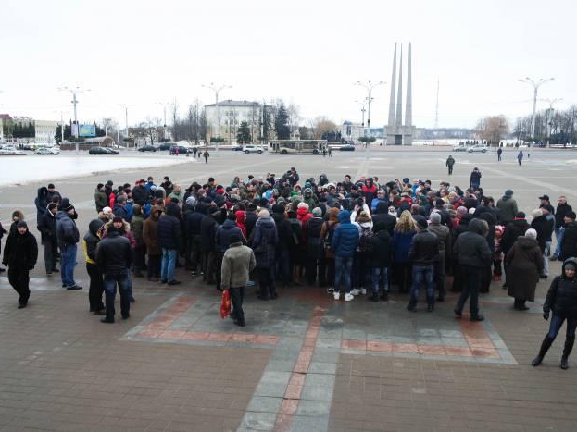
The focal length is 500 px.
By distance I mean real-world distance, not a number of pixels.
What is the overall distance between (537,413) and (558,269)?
711 cm

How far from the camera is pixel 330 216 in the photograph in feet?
31.4

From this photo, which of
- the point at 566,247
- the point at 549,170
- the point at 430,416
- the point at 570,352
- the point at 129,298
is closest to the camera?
the point at 430,416

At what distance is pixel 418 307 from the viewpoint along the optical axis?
8.81 m

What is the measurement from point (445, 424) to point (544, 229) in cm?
687

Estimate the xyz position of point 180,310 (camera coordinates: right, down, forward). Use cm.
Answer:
(-185, 161, 862)

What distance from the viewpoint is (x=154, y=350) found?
23.0 ft

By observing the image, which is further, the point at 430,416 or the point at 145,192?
the point at 145,192

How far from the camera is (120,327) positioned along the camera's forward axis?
7885 millimetres

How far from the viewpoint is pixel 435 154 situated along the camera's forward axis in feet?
236

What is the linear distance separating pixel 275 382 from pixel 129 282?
339cm

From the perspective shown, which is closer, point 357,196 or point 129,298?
point 129,298

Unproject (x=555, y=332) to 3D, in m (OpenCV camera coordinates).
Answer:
(3.34, 1.46, 6.33)

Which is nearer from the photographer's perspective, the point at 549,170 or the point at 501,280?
the point at 501,280

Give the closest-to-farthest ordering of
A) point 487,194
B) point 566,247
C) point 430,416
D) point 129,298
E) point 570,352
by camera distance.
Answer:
point 430,416, point 570,352, point 129,298, point 566,247, point 487,194

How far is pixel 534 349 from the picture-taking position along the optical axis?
7044mm

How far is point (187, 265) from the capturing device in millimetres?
11400

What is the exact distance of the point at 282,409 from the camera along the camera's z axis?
5.46 meters

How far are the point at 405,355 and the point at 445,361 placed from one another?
1.69ft

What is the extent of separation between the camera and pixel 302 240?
32.2 feet

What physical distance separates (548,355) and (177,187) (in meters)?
9.82

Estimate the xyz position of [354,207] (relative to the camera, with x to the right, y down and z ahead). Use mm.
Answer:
(1490, -188, 11436)

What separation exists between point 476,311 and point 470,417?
304 cm
